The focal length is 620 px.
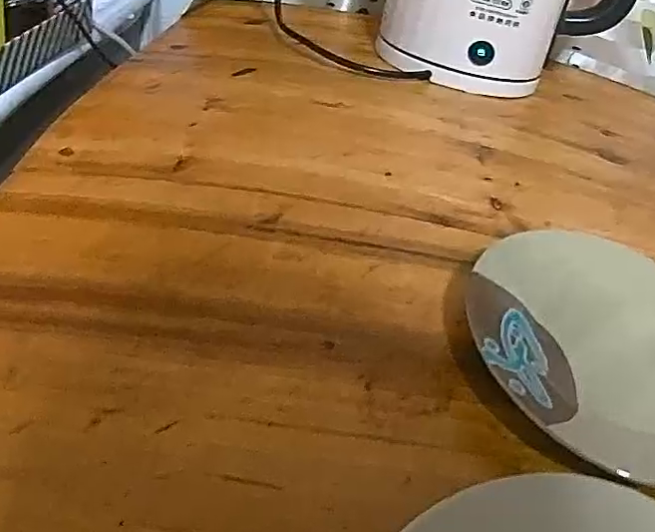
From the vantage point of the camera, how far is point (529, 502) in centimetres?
16.9

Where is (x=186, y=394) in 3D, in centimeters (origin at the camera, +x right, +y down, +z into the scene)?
(-5.1, 4.4, 21.4)

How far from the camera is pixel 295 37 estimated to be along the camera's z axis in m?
0.48

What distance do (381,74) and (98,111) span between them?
0.698 ft

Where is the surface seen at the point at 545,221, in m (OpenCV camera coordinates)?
(0.123, -0.030, 0.338)

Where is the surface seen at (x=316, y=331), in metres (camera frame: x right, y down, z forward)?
(-0.004, 0.026, 0.245)

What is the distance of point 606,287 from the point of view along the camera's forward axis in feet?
0.91

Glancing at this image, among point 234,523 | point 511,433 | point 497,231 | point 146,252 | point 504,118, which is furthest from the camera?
point 504,118

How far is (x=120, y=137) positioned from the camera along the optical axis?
35.3cm

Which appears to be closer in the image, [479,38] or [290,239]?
[290,239]

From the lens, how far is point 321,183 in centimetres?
33.1

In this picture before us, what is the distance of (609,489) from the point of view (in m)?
0.17

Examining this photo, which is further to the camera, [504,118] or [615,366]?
[504,118]

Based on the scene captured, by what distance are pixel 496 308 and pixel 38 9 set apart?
1.541ft

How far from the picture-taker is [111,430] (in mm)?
198

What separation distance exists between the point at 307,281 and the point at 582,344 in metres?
0.12

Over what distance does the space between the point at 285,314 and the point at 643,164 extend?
1.130 ft

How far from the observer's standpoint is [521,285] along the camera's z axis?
263 mm

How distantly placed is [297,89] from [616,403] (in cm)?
30.7

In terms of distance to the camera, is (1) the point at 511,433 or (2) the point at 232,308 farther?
(2) the point at 232,308

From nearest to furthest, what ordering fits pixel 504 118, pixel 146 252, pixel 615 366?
pixel 615 366 < pixel 146 252 < pixel 504 118

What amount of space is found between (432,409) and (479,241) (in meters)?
0.12

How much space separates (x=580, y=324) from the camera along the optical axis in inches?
10.15
